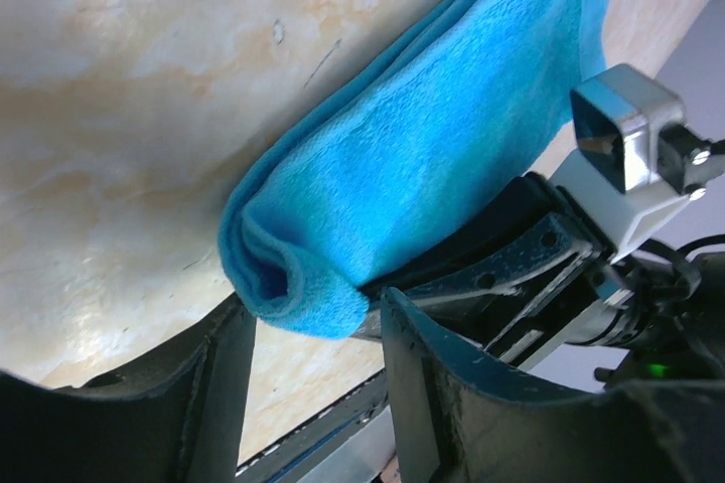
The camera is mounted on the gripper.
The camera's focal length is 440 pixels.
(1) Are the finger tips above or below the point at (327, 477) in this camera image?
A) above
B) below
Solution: A
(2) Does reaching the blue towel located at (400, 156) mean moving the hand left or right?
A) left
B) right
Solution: B
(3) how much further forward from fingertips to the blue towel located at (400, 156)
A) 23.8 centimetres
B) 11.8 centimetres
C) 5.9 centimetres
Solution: C
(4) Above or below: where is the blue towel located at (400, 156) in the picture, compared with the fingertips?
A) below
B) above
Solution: B
